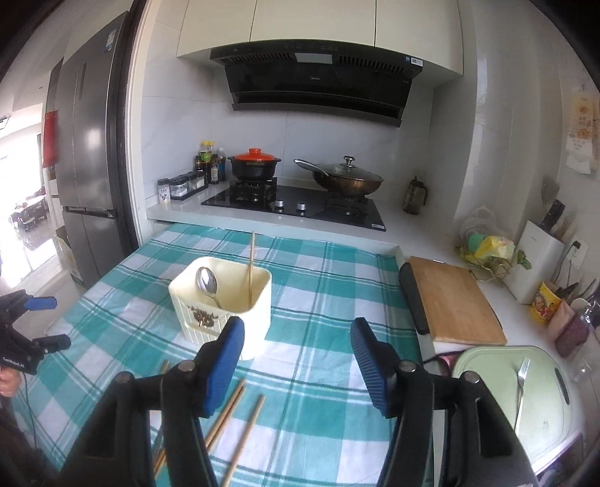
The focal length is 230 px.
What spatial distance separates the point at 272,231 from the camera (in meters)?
0.78

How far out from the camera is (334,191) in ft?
2.92

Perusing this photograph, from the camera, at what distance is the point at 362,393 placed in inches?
13.18

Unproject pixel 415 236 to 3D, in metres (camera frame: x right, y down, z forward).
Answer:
(0.458, -0.089, 0.804)

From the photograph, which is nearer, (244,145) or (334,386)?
(334,386)

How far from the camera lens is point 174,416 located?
0.161 feet

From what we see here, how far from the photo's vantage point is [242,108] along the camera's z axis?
1011mm

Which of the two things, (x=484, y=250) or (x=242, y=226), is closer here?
(x=484, y=250)

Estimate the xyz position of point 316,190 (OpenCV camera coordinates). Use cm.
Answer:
(10.6, -36.9, 118.8)

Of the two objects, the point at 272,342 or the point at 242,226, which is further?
the point at 242,226

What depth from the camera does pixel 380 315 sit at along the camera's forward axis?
1.656ft

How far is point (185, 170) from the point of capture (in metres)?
1.06

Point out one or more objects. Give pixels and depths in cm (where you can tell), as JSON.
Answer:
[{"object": "fork", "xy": [521, 378]}, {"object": "red-lidded pot", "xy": [255, 167], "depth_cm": 92.2}, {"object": "wok", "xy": [347, 180], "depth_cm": 81.9}, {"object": "green tray", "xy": [499, 390]}, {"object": "metal spoon", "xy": [207, 282], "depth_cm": 43.7}, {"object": "wooden cutting board", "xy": [450, 304], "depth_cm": 43.1}]

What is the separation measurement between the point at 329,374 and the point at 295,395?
0.07 m

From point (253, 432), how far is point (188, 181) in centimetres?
104.0

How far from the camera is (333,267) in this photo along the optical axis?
66.8 centimetres

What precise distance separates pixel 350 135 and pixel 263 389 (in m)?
1.19

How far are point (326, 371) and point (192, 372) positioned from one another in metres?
0.36
